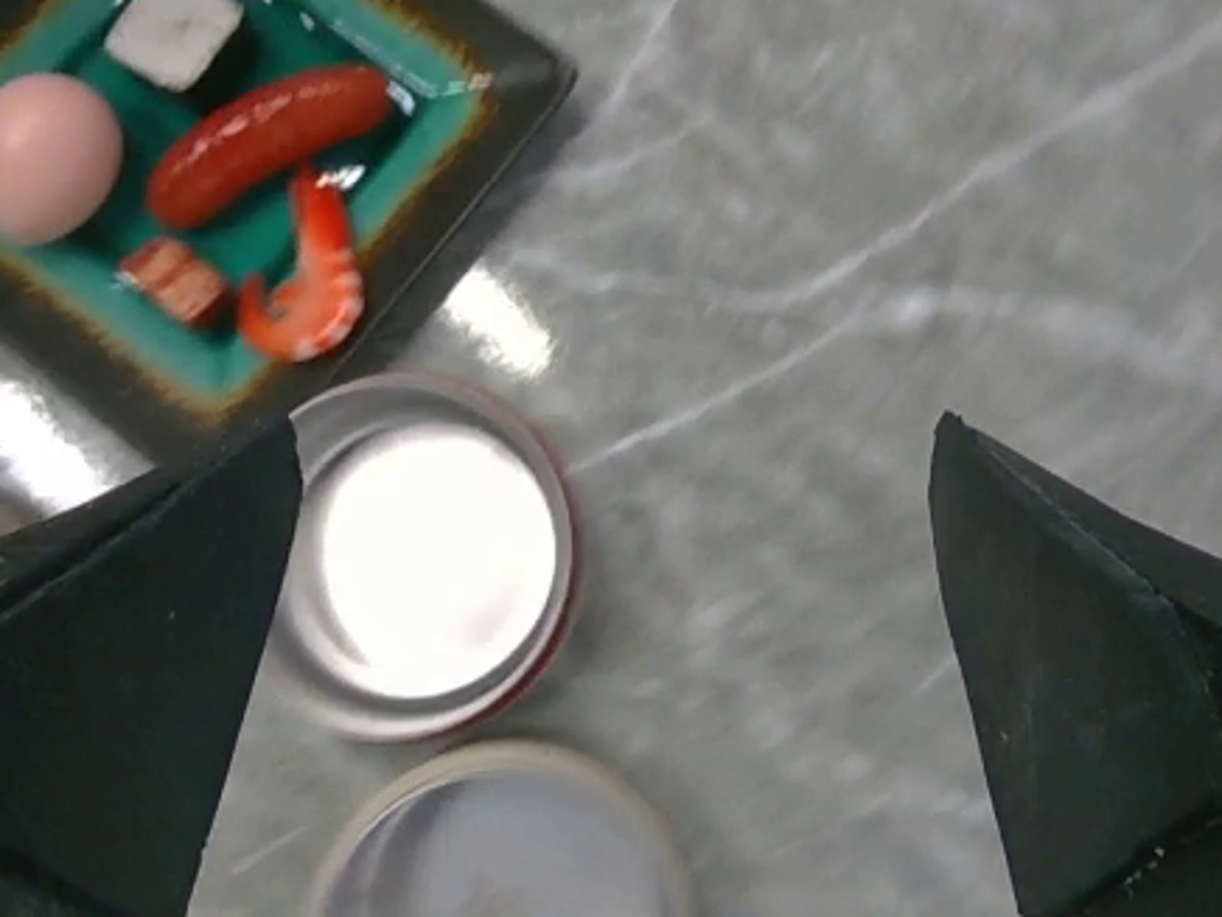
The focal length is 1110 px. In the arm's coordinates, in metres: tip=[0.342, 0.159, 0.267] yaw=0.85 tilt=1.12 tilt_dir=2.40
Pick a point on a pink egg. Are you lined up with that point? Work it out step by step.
Pink egg: pixel (49, 133)
Going straight down, the gripper lands at: (611, 535)
Offset right in the picture ≈ -0.192 m
Offset up in the picture ≈ 0.131 m
Picture right, in the arm's axes = (cos(yaw), sin(yaw)) = (cos(0.85), sin(0.85)) = (0.660, 0.751)
Picture up, in the arm's axes = (-sin(yaw), cos(yaw)) = (-0.751, 0.660)
Move = offset right · picture right + offset up · picture up = -0.192 · (0.660, 0.751) + 0.131 · (-0.751, 0.660) = (-0.225, -0.058) m
Goal = tip + move = (0.342, 0.159) + (-0.225, -0.058) = (0.117, 0.101) m
Length of the move = √((-0.225)² + (-0.058)²) = 0.232 m
Lined up (within 0.02 m)? 0.232 ≥ 0.02, so no
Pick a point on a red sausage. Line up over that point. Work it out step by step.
Red sausage: pixel (292, 119)
Going straight down, the gripper lands at: (611, 535)
Offset right in the picture ≈ -0.114 m
Offset up in the picture ≈ 0.142 m
Picture right, in the arm's axes = (cos(yaw), sin(yaw)) = (cos(0.85), sin(0.85)) = (0.660, 0.751)
Picture up, in the arm's axes = (-sin(yaw), cos(yaw)) = (-0.751, 0.660)
Move = offset right · picture right + offset up · picture up = -0.114 · (0.660, 0.751) + 0.142 · (-0.751, 0.660) = (-0.182, 0.008) m
Goal = tip + move = (0.342, 0.159) + (-0.182, 0.008) = (0.160, 0.167) m
Length of the move = √((-0.182)² + 0.008²) = 0.182 m
Lined up already (within 0.02 m)? 0.182 ≥ 0.02, so no
